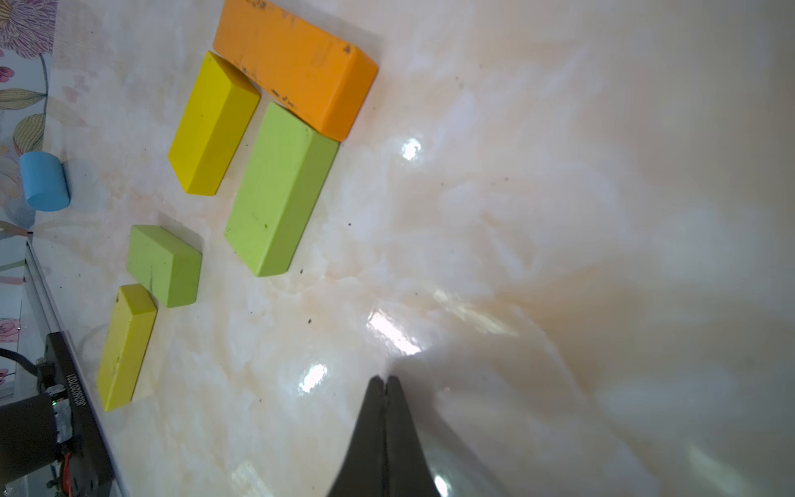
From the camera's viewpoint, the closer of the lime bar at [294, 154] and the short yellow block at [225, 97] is the lime bar.
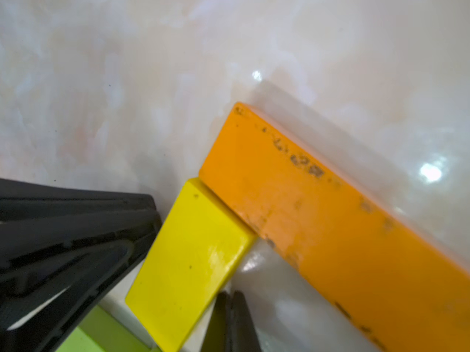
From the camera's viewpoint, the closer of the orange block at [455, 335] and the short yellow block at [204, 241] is the orange block.
